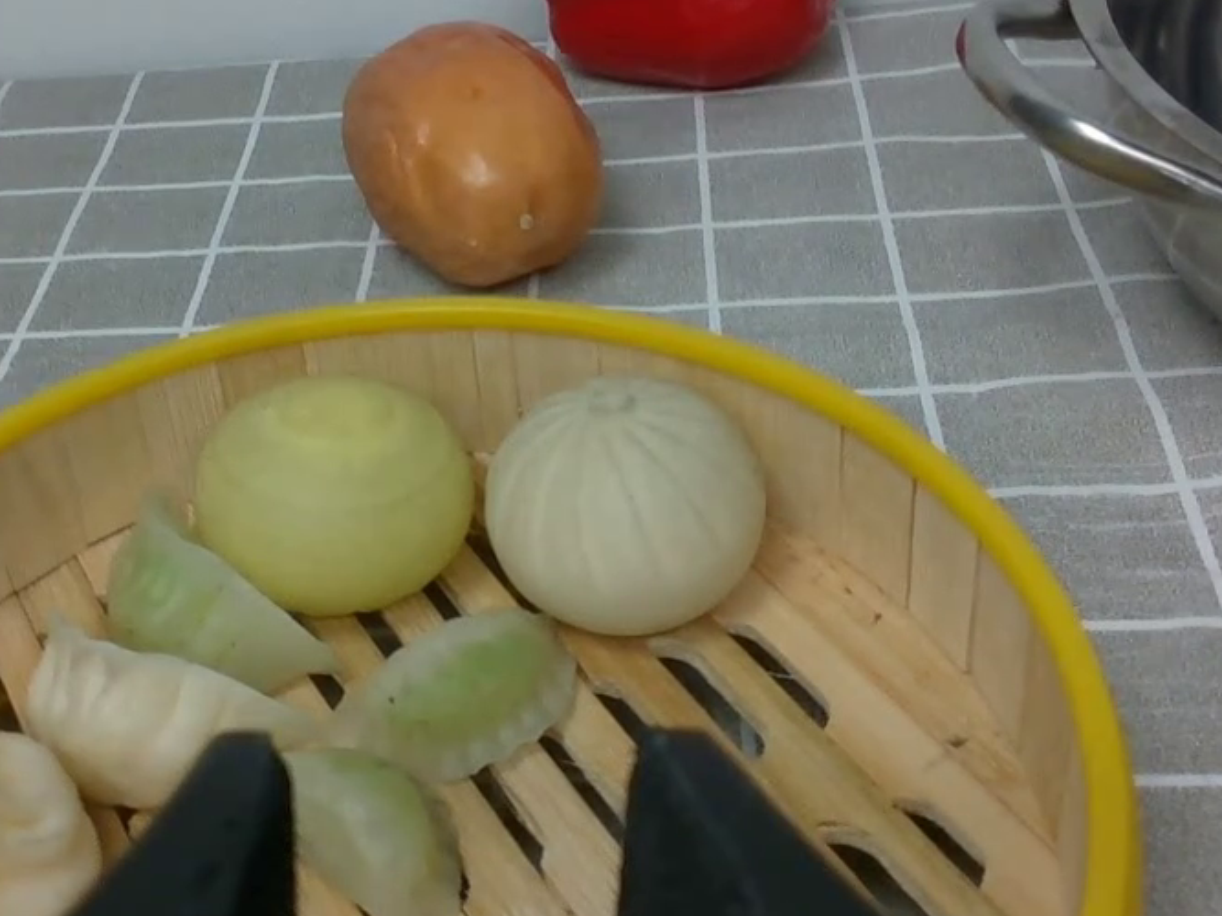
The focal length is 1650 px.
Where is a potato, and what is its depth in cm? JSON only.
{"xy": [466, 129], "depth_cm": 40.9}
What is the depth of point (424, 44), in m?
0.44
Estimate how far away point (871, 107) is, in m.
0.49
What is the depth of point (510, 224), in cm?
41.0
